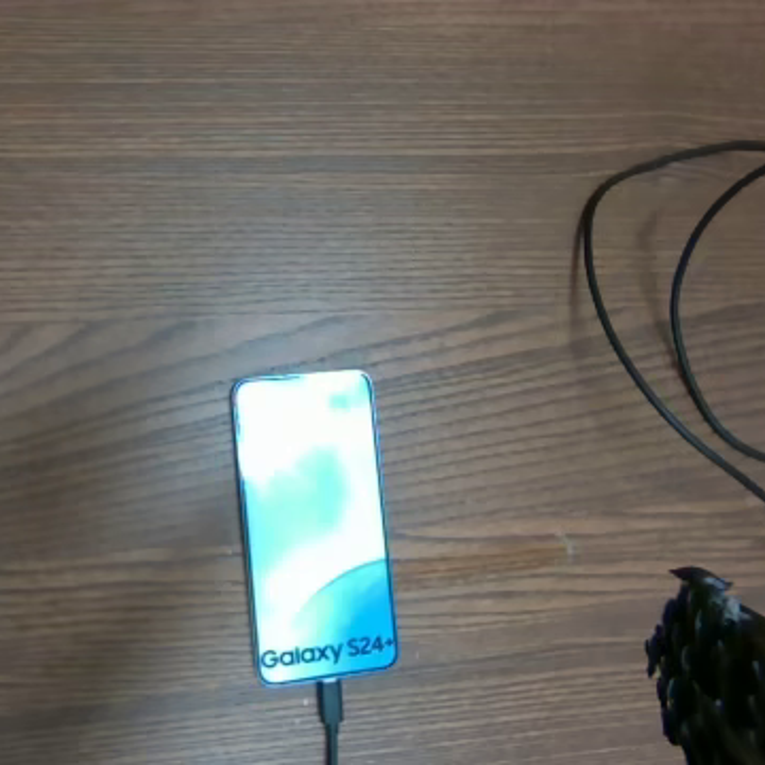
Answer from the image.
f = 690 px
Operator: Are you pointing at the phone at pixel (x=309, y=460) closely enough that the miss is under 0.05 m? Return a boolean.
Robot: false
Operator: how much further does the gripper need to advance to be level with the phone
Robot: Estimated 0.239 m.
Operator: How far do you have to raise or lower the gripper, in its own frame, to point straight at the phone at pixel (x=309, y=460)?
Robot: It's 0.124 m down in the gripper's frame.
